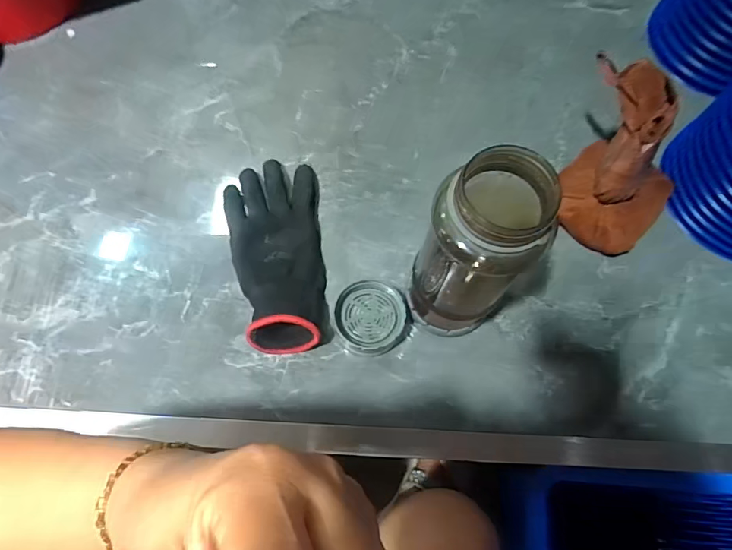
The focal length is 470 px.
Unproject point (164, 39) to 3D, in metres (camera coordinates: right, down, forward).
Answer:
(-0.238, -0.278, 0.557)

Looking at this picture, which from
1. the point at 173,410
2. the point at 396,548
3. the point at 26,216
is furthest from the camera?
the point at 26,216

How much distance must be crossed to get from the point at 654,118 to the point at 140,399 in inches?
20.12

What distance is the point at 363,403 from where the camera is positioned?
0.429 metres

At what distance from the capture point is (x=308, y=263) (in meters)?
0.449

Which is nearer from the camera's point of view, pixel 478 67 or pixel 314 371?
pixel 314 371

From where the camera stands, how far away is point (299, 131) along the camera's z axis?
0.518m

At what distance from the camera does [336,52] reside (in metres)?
0.555

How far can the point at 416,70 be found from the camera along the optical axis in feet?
1.809

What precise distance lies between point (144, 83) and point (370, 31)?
270mm

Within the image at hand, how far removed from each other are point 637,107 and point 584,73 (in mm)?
183

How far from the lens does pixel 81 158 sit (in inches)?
19.82

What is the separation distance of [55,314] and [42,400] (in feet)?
0.259

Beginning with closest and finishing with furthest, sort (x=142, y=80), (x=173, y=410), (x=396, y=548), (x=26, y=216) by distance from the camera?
(x=396, y=548), (x=173, y=410), (x=26, y=216), (x=142, y=80)

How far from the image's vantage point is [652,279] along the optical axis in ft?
1.526

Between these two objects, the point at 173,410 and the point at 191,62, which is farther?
the point at 191,62

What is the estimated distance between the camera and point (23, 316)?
0.445m

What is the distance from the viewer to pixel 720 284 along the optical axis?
0.460 meters

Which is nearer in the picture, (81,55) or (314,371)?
(314,371)

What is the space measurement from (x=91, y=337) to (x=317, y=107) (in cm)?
33.1

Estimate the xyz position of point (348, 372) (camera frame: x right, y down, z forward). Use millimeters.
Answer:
(-16, 90, 437)

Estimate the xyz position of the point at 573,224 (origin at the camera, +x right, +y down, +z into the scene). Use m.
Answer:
(0.206, -0.050, 0.467)

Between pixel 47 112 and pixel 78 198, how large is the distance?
121 mm
